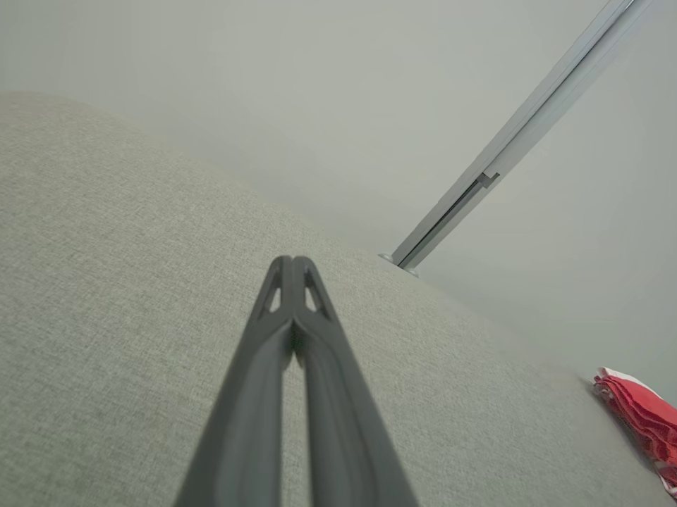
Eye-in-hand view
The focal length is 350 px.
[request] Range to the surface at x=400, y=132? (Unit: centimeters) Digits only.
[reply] 66.8
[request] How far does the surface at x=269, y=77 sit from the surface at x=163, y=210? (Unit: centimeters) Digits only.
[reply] 44.5
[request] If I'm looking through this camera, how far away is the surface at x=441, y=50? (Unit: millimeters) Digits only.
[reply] 593
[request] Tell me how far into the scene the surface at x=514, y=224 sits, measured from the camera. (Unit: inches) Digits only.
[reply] 29.6
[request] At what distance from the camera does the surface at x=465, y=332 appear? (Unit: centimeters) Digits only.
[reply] 42.6
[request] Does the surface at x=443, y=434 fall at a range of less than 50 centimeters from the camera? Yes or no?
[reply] yes
